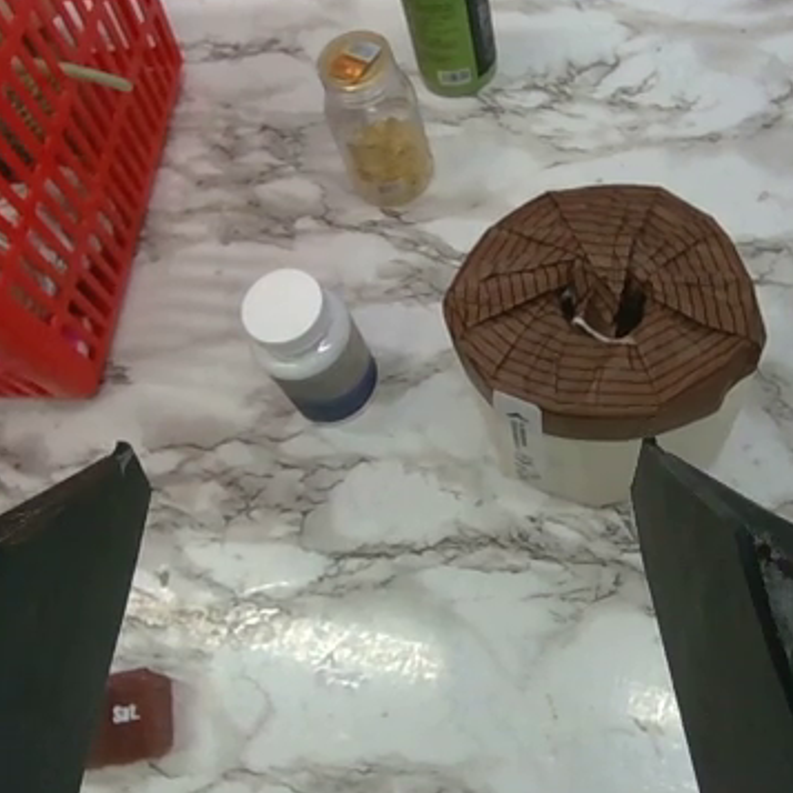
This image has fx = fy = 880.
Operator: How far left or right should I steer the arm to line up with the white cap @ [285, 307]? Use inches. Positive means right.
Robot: -2.1
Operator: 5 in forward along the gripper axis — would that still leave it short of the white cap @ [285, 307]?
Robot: Yes
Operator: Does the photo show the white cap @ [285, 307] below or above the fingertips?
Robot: Above
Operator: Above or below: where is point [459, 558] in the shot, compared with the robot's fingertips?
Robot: Below
